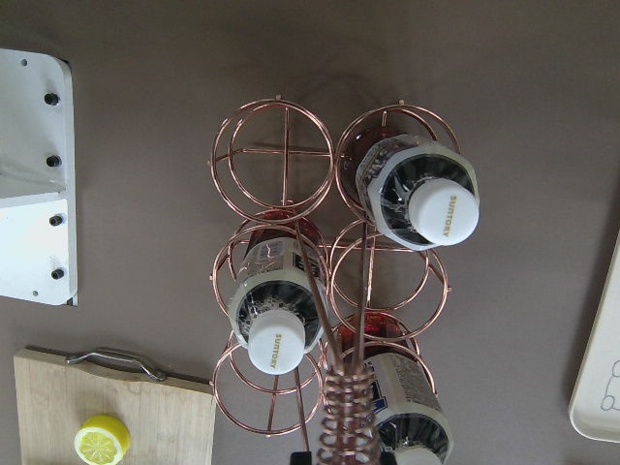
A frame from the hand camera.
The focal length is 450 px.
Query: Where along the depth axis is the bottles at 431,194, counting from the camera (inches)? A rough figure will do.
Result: Somewhere near 10 inches.
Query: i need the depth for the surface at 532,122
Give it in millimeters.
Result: That's 397 millimeters.
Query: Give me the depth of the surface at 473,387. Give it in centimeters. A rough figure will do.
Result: It's roughly 48 centimeters from the lens.
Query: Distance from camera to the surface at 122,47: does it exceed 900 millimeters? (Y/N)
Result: N
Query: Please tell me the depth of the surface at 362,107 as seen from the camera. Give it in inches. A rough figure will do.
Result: Around 16 inches.
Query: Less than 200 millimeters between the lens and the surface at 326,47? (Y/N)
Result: N
